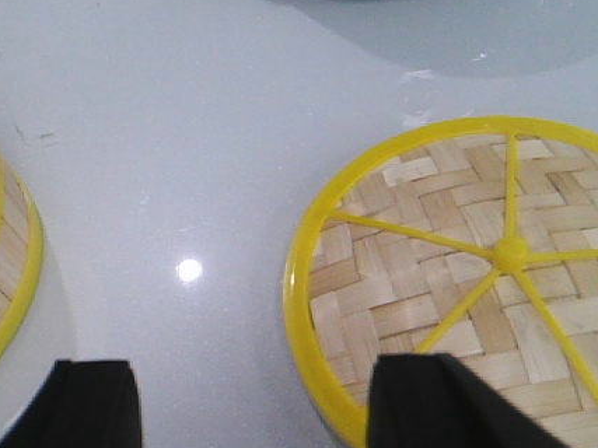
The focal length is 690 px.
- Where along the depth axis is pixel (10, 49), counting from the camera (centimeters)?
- Approximately 52.5 centimeters.
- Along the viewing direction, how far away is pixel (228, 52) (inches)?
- I'd say 19.5 inches.
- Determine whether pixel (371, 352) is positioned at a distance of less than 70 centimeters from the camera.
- Yes.
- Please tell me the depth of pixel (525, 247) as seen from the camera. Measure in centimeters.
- Around 34.0 centimeters.
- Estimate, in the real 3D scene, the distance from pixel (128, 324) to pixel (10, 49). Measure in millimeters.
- I'd say 270 millimeters.
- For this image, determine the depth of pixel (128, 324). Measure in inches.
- Roughly 15.2 inches from the viewpoint.
